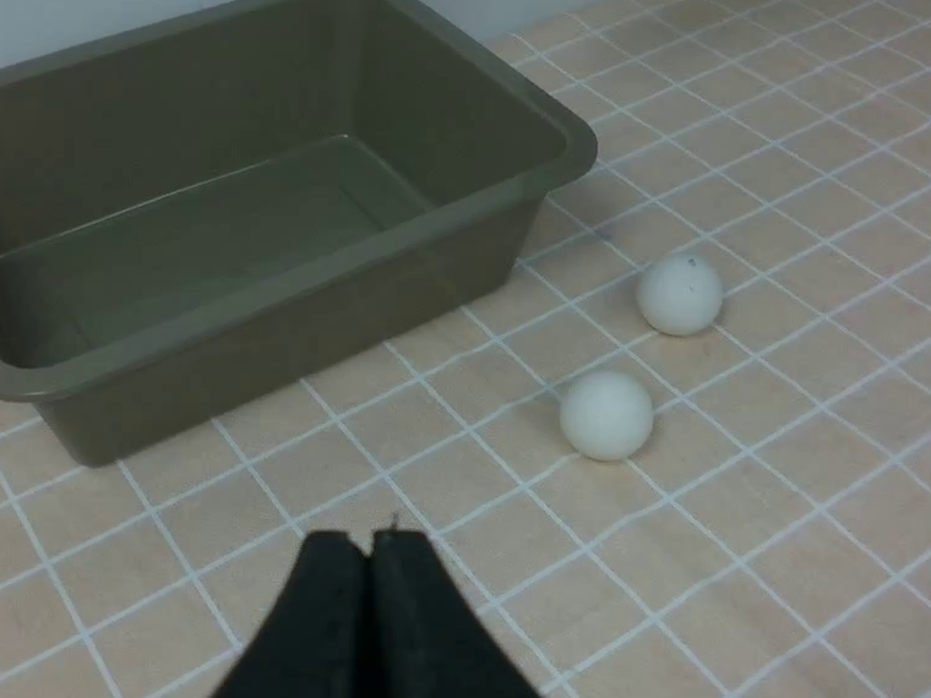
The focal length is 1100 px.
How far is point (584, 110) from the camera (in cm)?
73.0
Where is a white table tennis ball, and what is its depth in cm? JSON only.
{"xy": [608, 405], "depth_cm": 48.4}
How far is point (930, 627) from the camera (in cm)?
44.1
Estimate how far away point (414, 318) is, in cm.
55.4
